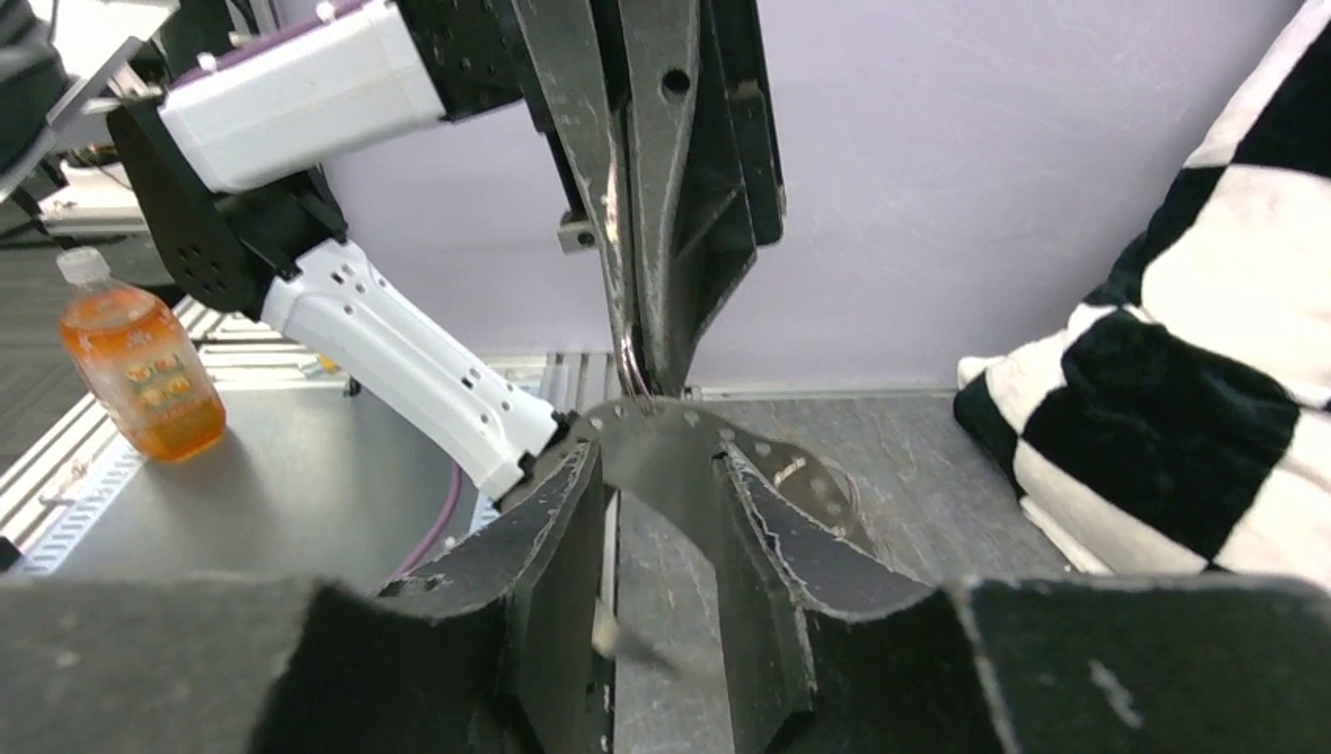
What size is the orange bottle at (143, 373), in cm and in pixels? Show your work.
Real span ≈ 20.2 cm
Opposite edges: (74, 251), (190, 454)
Apparent span = √((190 - 74)² + (454 - 251)²) = 234 px
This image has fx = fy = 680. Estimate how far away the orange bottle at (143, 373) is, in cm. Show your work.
Distance from the camera = focal length × real span / apparent span = 680 × 20.2 / 234 = 58.7 cm
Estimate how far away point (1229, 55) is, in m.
0.611
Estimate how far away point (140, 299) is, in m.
0.595
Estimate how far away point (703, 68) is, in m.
0.187
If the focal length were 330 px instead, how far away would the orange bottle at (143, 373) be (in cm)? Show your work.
Distance from the camera = focal length × real span / apparent span = 330 × 20.2 / 234 = 28.5 cm
